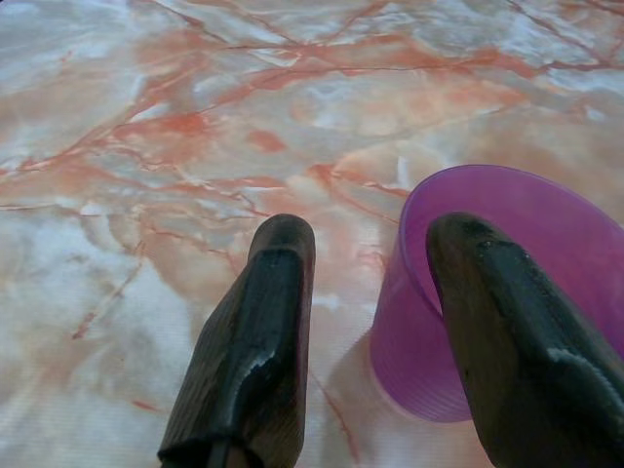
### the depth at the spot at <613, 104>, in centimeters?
roughly 35.2 cm

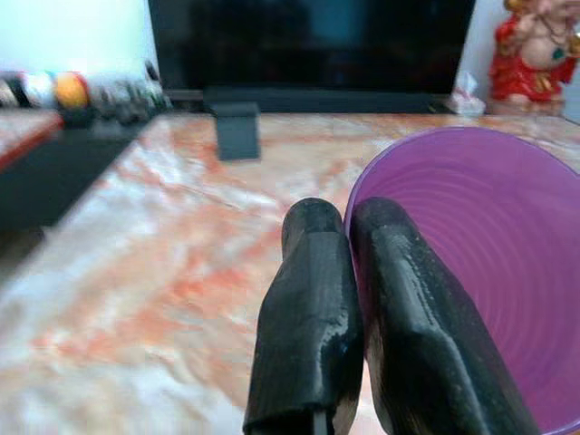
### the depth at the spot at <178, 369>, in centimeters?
roughly 26.5 cm

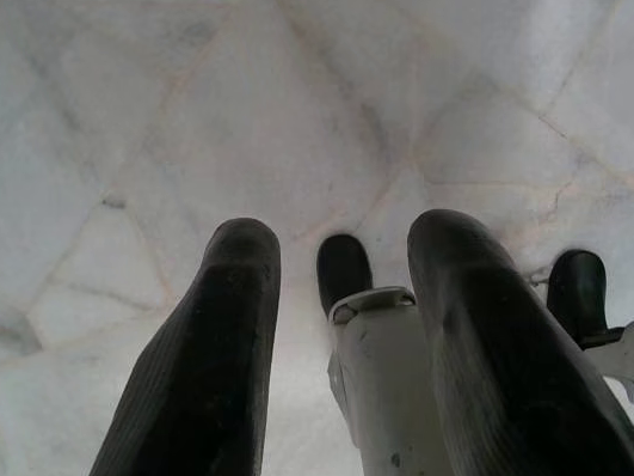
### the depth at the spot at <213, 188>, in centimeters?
roughly 65.5 cm

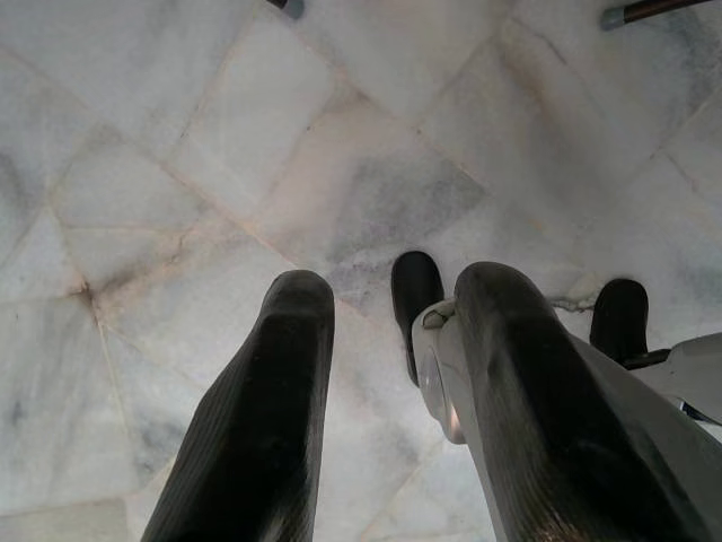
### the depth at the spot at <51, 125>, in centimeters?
roughly 66.3 cm

